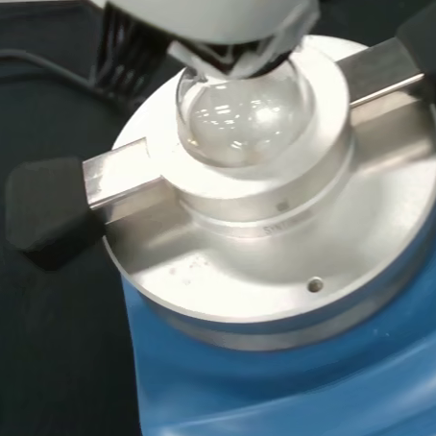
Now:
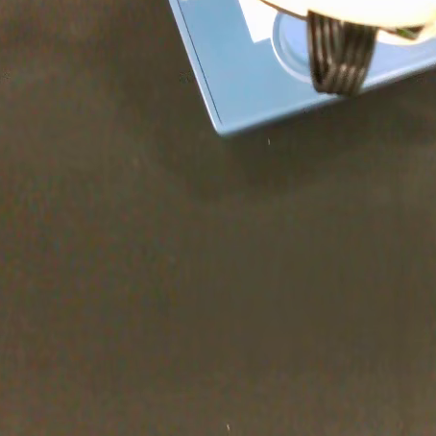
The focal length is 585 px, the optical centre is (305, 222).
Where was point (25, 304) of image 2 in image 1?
out of view
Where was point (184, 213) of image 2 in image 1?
out of view
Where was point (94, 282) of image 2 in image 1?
out of view
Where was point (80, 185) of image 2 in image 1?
out of view
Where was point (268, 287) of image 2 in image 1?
out of view
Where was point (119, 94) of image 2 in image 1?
out of view
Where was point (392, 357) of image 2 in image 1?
out of view
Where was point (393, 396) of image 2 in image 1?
out of view
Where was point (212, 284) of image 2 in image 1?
out of view
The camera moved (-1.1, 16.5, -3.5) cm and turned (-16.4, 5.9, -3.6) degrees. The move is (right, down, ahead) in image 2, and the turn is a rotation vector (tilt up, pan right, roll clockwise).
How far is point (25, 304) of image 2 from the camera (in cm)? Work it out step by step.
In image 1: out of view, so can't triangulate
Depth ≈ 27.8 cm
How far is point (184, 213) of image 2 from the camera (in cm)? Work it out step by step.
In image 1: out of view, so can't triangulate
Depth ≈ 28.6 cm
